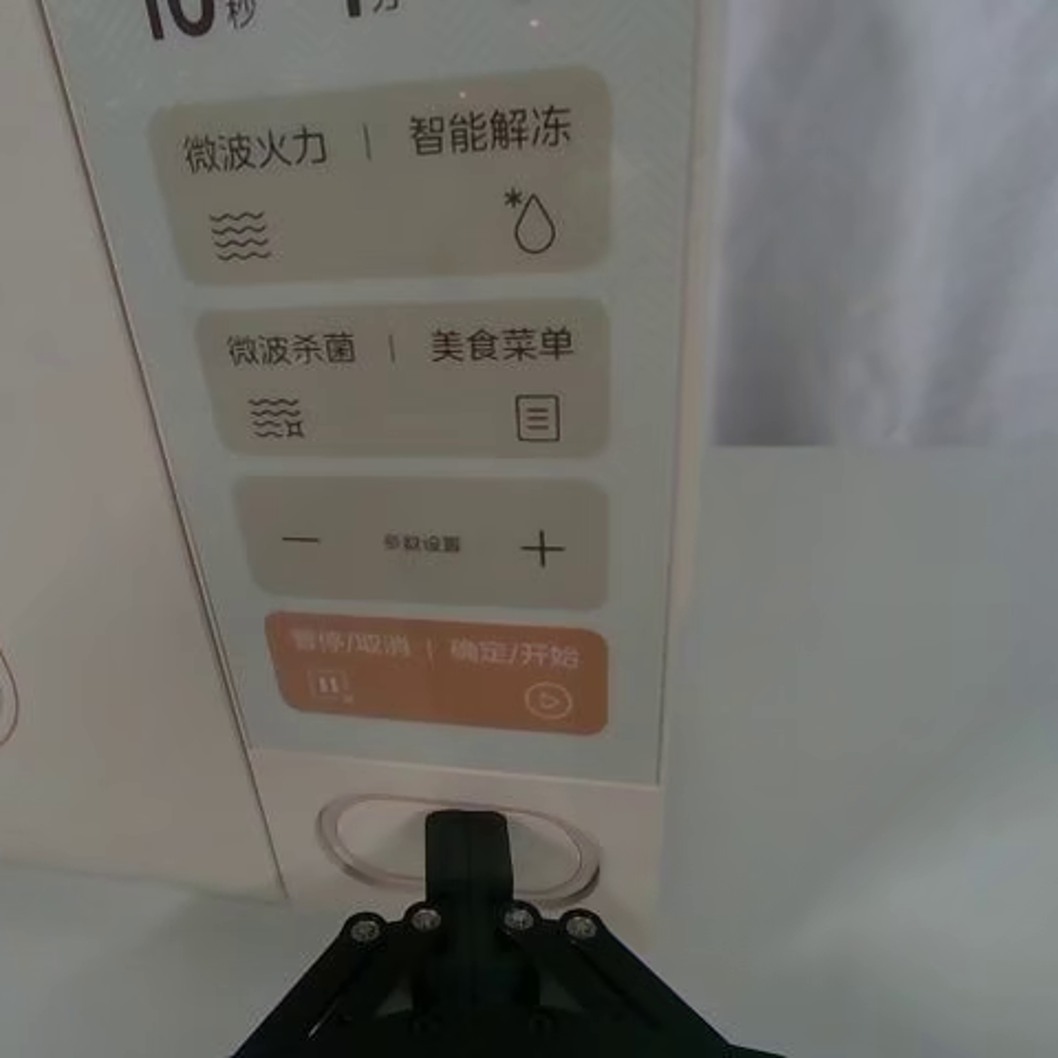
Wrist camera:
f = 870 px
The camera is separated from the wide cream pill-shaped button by 17.7 cm.
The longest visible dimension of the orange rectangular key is 5.9 cm.
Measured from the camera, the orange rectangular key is 14.9 cm away.
